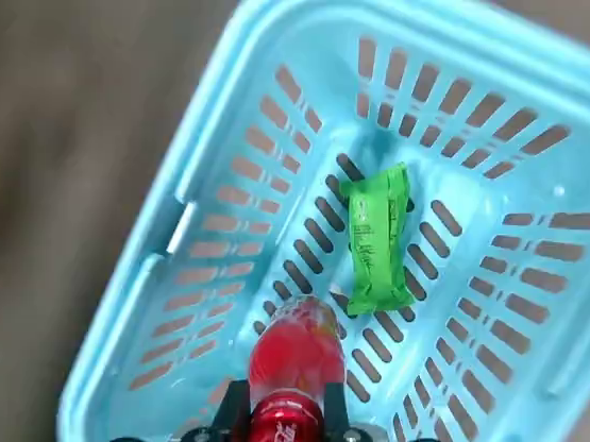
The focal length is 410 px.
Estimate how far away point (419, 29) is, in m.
0.200
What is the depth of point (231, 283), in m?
0.341
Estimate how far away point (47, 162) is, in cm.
41.7
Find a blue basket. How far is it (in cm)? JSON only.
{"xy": [516, 126], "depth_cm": 23.8}
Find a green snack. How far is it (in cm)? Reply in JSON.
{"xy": [378, 199], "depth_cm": 33.0}
